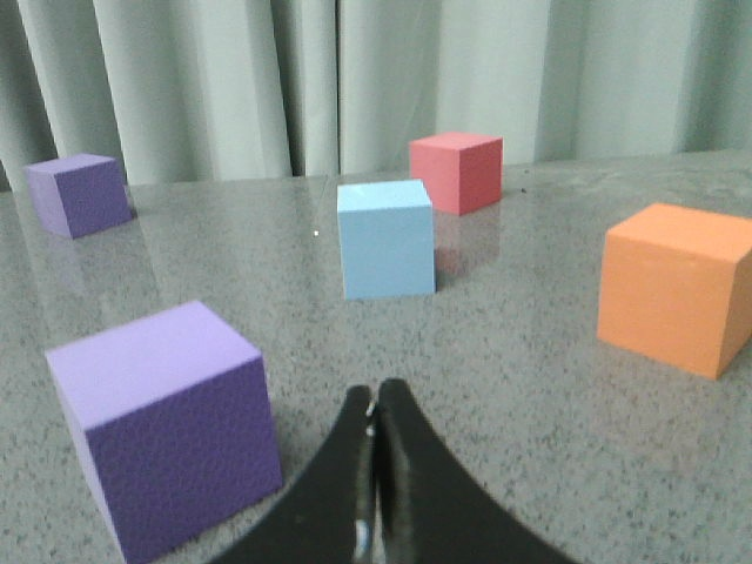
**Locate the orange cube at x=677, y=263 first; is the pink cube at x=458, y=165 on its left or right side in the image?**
left

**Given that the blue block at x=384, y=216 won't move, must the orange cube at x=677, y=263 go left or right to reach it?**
left

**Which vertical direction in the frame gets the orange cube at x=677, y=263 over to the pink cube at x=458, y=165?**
up

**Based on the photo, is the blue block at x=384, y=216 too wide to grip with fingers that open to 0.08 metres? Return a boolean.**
false

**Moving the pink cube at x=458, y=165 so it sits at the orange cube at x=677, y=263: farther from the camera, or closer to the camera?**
closer

